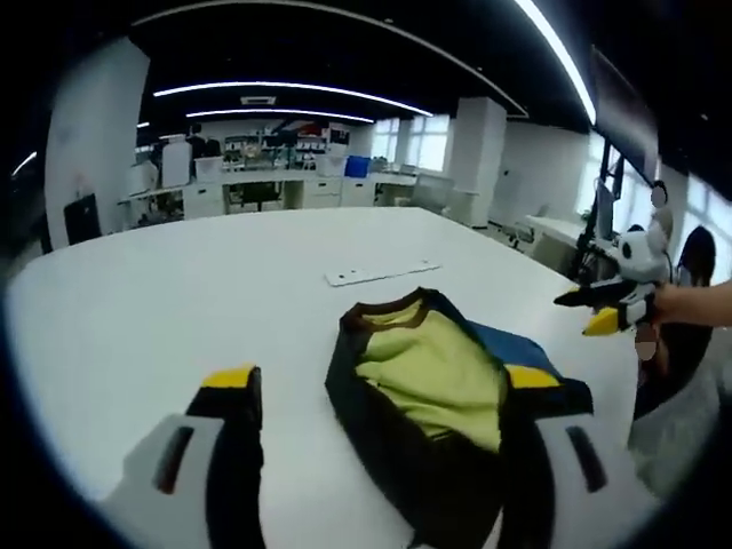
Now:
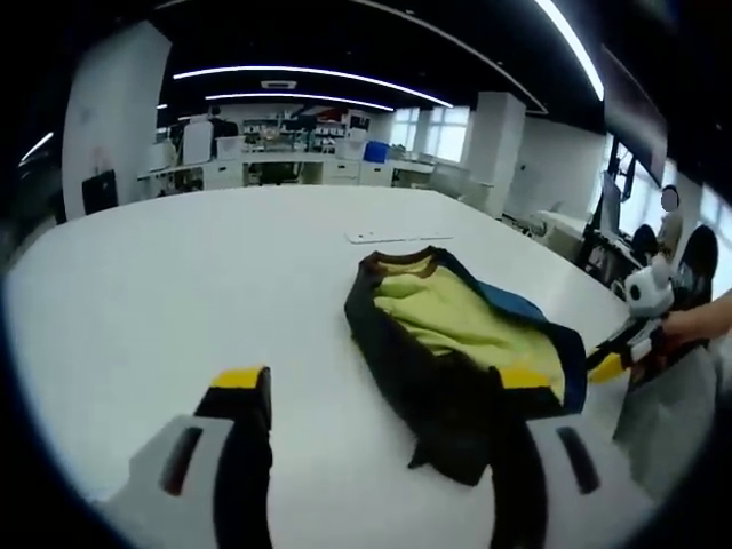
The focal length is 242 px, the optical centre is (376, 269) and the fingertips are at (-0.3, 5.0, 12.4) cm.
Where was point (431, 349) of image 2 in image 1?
[424, 428]
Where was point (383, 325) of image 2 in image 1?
[368, 403]
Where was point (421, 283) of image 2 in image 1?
[411, 335]
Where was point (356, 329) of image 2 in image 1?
[339, 410]
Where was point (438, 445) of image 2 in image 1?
[434, 530]
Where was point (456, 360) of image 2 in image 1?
[455, 444]
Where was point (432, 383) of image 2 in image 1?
[428, 468]
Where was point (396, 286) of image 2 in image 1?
[382, 346]
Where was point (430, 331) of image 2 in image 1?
[422, 403]
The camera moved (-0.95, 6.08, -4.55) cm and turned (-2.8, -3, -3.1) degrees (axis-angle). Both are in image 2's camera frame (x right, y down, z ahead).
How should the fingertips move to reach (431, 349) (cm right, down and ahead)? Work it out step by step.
Same point in image 1: (424, 428)
Lens distortion: too large to triangulate
Estimated depth: about 25.0 cm
Right of the camera: about 6.1 cm
Down from the camera: about 8.8 cm
Offset = (right, down, depth) - fingertips = (6.1, 8.8, 25.0) - (-0.3, 5.0, 12.4) = (6.4, 3.8, 12.6) cm
Would the fingertips close on that exact spot? no
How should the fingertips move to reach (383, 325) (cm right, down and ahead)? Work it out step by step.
Same point in image 1: (368, 403)
Lens distortion: too large to triangulate
Estimated depth: about 25.5 cm
Right of the camera = (x - centre x) * depth / focal length = (383 - 376) * 25.5 / 242 = 0.7 cm
Down from the camera = (y - centre y) * depth / focal length = (325 - 269) * 25.5 / 242 = 5.9 cm
Offset = (right, down, depth) - fingertips = (0.7, 5.9, 25.5) - (-0.3, 5.0, 12.4) = (1.0, 0.9, 13.1) cm
Would the fingertips close on that exact spot? no
